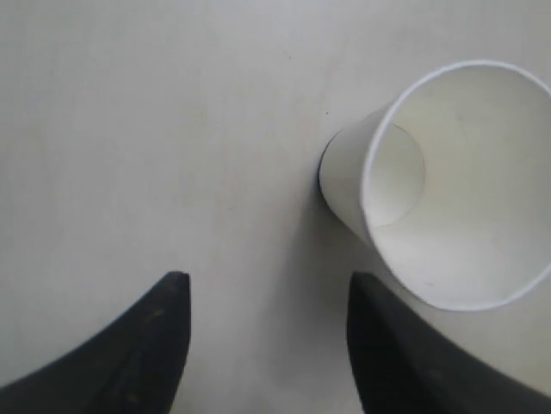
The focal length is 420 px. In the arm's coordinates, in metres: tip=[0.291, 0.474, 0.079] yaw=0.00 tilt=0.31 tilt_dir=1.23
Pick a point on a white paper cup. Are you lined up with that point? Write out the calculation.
White paper cup: pixel (439, 180)
Spot straight below the gripper: (250, 242)
Offset right in the image ≈ 0.088 m
Offset up in the image ≈ 0.032 m
Image right, in the arm's axes = (cos(yaw), sin(yaw)) = (cos(0.00), sin(0.00)) = (1.000, 0.000)
Image up, in the arm's axes = (-sin(yaw), cos(yaw)) = (0.000, 1.000)
Move = offset right * image right + offset up * image up = 0.088 * (1.000, 0.000) + 0.032 * (0.000, 1.000) = (0.088, 0.032) m
Target = tip + move = (0.291, 0.474) + (0.088, 0.032) = (0.379, 0.506) m
Distance to move = sqrt(0.088^2 + 0.032^2) = 0.094 m
Lined up (within 0.02 m)? 0.094 >= 0.02, so no
